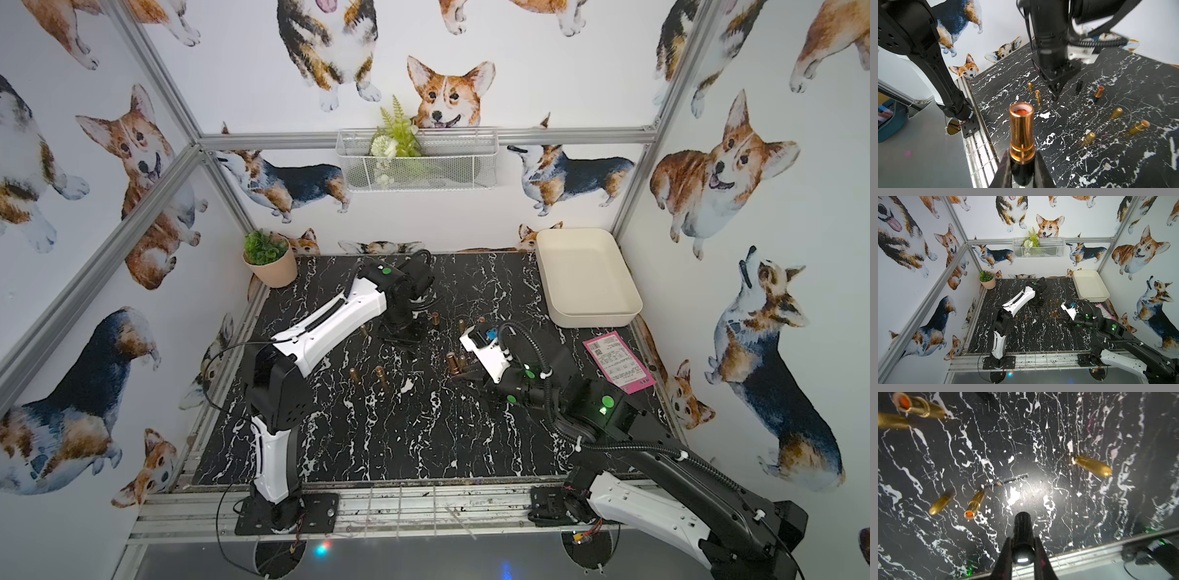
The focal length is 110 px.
From the lens, the uncapped lipstick at (1021, 128) is about 6.4 centimetres away.
Seen from the camera, pixel (942, 104) lies at a depth of 34.8 centimetres.
Looking through the camera, pixel (922, 101) is about 64.0 centimetres away.
Seen from the camera, of pixel (1043, 72) and pixel (998, 94) the further one is pixel (998, 94).
The distance from the camera to pixel (1087, 147) is 32.1 centimetres.
The distance from the uncapped lipstick at (1021, 128) to pixel (926, 67) is 28.7 centimetres.
The scene depth at pixel (926, 67) is 23.6 centimetres.
